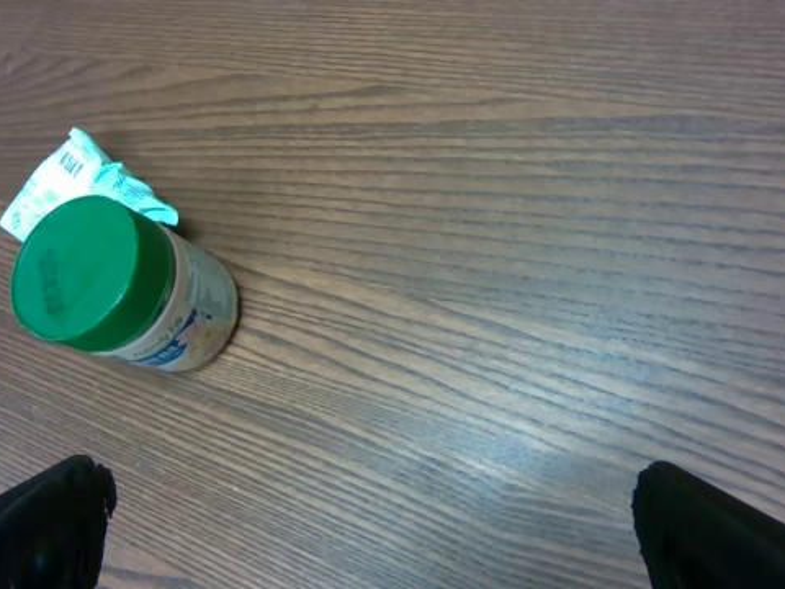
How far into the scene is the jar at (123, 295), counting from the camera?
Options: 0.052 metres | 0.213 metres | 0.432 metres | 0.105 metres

0.213 metres

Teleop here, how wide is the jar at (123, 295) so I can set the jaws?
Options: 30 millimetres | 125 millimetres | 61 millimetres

61 millimetres

